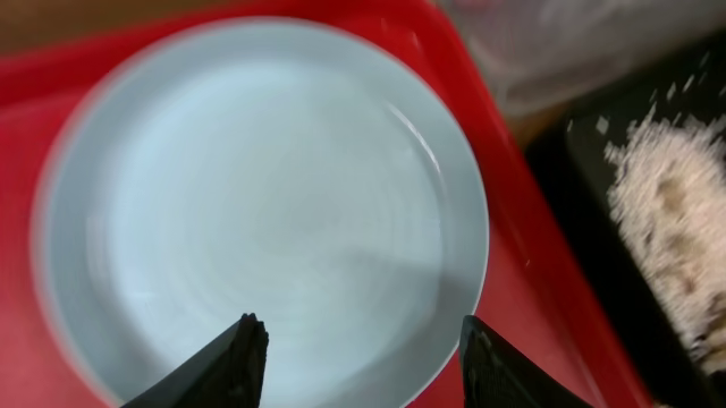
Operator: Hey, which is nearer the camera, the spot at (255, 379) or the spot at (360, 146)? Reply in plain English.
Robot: That's the spot at (255, 379).
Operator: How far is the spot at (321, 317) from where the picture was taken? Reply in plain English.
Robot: Looks like 16.4cm.
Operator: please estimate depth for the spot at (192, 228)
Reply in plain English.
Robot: Around 16.0cm.
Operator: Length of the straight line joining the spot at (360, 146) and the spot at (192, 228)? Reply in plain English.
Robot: Just about 8.6cm.
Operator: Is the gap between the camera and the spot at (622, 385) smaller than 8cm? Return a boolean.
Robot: False
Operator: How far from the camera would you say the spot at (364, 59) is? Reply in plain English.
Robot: Approximately 17.7cm.
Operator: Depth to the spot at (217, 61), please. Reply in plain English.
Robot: Its depth is about 16.9cm.
